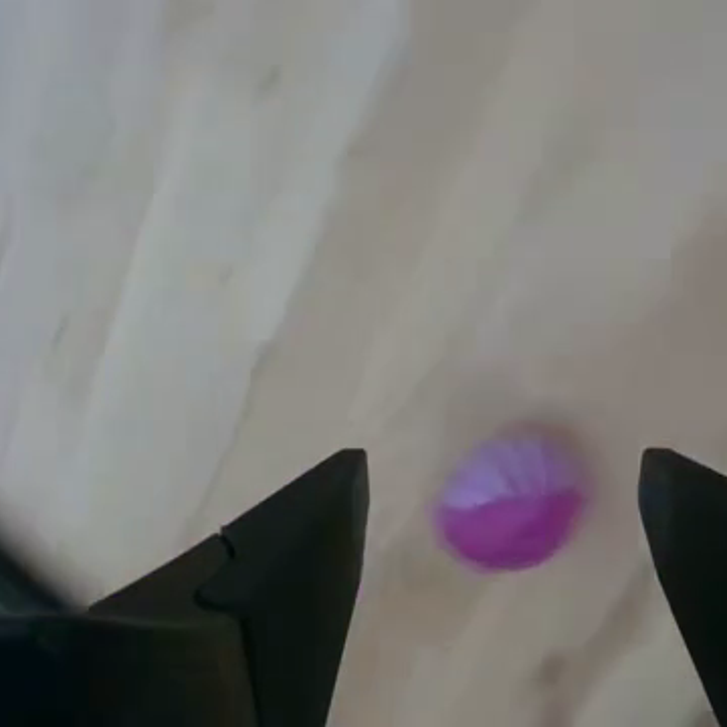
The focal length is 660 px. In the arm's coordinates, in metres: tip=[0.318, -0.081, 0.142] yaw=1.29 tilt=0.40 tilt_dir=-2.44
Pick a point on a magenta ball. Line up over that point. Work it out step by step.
Magenta ball: at (509, 505)
Spot straight below the gripper: (610, 370)
Gap right in the image ≈ -0.029 m
Gap up in the image ≈ -0.044 m
Image right, in the arm's axes = (cos(yaw), sin(yaw)) = (cos(1.29), sin(1.29)) = (0.277, 0.961)
Image up, in the arm's axes = (-sin(yaw), cos(yaw)) = (-0.961, 0.277)
Move = gap right × image right + gap up × image up = -0.029 × (0.277, 0.961) + (-0.044) × (-0.961, 0.277) = (0.034, -0.040) m
Goal = tip + move = (0.318, -0.081) + (0.034, -0.040) = (0.352, -0.121) m
Distance to move = √(0.034² + (-0.040)²) = 0.052 m
Lined up before moving (within 0.02 m)? 0.052 ≥ 0.02, so no
